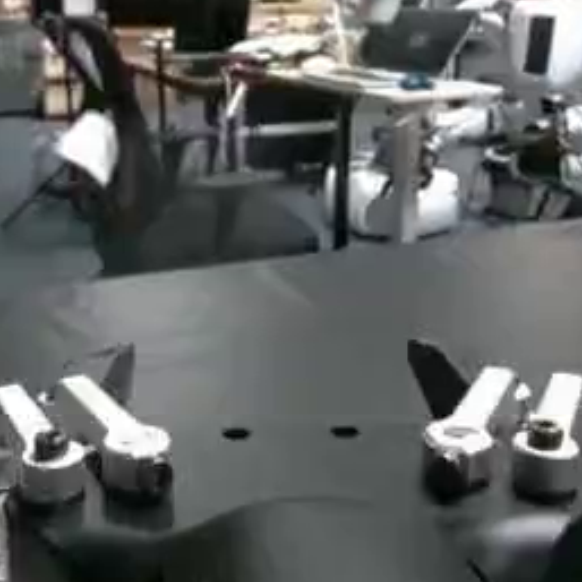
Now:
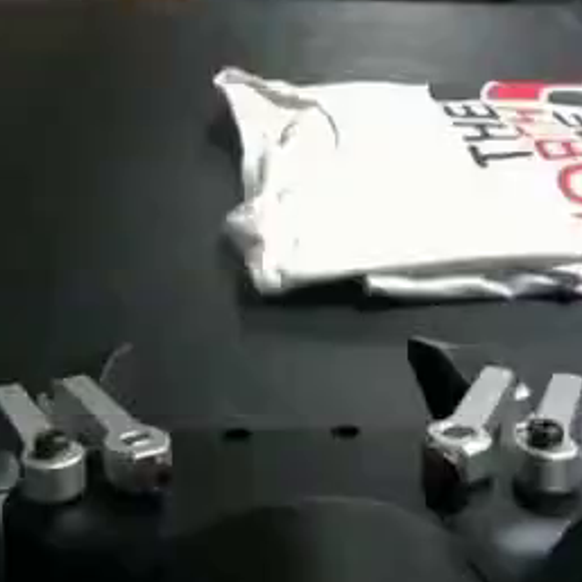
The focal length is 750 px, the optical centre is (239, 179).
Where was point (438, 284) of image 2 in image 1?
out of view
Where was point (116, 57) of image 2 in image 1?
out of view
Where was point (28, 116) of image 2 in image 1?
out of view
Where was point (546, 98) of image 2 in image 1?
hidden
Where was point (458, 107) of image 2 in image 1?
hidden
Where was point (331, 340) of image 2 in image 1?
out of view
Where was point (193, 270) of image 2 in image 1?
out of view
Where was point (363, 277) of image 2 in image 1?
out of view
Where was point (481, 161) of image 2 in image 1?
out of view
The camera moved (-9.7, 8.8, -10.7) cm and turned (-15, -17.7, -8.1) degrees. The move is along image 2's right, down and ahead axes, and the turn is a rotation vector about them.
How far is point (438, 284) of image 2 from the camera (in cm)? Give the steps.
In image 1: out of view, so can't triangulate
Estimated depth ≈ 34.4 cm
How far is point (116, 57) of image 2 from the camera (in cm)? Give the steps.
In image 1: out of view, so can't triangulate
Estimated depth ≈ 63.0 cm
